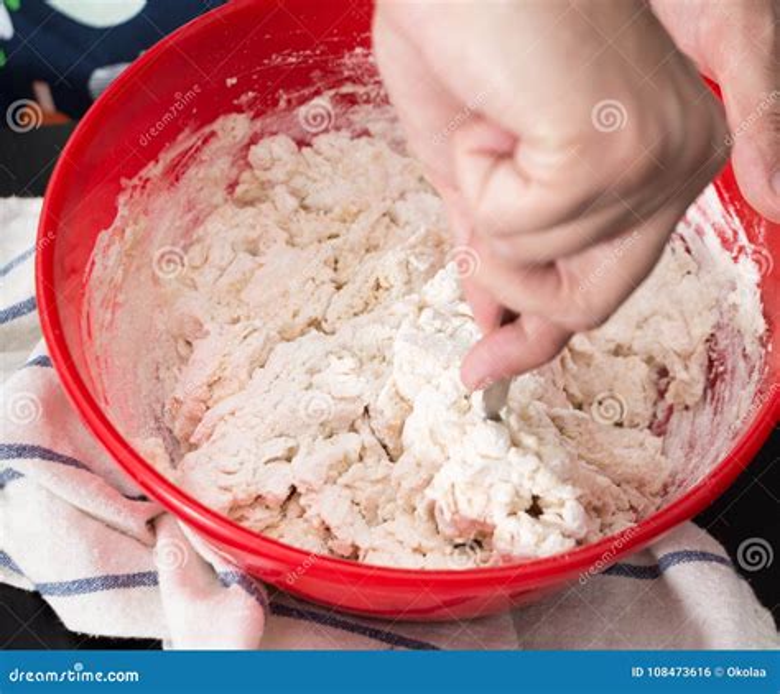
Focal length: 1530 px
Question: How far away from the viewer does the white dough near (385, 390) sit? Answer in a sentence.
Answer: It's 56.7 cm away.

